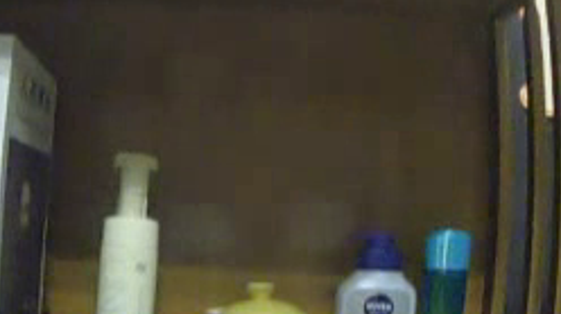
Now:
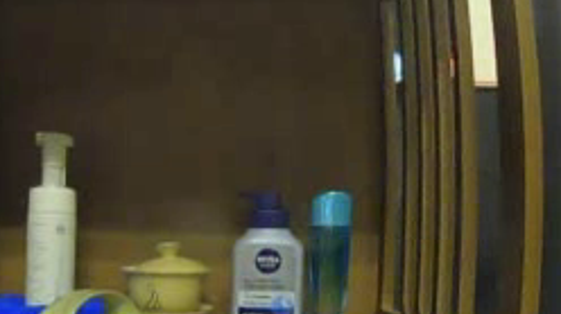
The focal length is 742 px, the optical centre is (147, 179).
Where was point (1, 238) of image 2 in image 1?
[62, 272]
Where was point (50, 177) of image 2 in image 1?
[130, 206]
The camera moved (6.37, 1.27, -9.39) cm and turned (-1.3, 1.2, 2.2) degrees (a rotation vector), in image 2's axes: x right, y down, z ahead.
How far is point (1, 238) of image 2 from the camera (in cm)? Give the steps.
Same point in image 1: (62, 272)
Lens distortion: too large to triangulate
Depth by eye ≈ 75.3 cm
